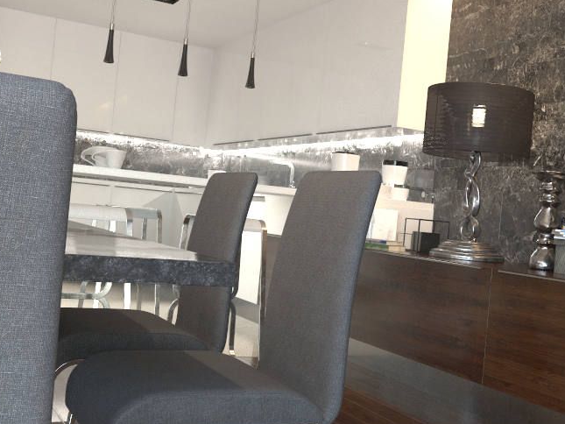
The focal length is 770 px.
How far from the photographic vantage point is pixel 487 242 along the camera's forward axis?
4540 mm

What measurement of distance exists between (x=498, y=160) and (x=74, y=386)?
3255 millimetres

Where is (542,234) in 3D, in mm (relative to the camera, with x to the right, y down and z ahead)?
(1270, 110, 3674)

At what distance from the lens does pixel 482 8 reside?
476cm

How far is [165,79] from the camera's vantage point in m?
8.03

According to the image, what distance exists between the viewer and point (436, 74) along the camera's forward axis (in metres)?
5.02

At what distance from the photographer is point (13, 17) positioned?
7.40 m

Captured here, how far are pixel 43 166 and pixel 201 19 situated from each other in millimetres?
6374

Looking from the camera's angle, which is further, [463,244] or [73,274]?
[463,244]

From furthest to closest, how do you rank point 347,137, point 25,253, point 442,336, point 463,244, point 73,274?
point 347,137
point 463,244
point 442,336
point 73,274
point 25,253

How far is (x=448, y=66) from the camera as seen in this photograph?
5.03 metres

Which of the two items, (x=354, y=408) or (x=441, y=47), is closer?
(x=354, y=408)

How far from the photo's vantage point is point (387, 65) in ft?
16.6

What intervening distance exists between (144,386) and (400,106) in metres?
3.67

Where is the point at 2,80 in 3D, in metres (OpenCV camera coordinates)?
(-0.28, -0.13, 0.80)

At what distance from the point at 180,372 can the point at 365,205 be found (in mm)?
537

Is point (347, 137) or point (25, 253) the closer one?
point (25, 253)

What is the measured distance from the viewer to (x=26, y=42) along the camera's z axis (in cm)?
745

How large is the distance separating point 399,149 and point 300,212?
11.9ft

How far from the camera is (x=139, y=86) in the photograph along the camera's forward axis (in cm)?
791

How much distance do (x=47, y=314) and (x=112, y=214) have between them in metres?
2.93

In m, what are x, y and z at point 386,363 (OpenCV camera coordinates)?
(0.58, 0.84, 4.23)

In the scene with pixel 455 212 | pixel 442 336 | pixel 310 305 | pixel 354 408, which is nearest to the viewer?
pixel 310 305
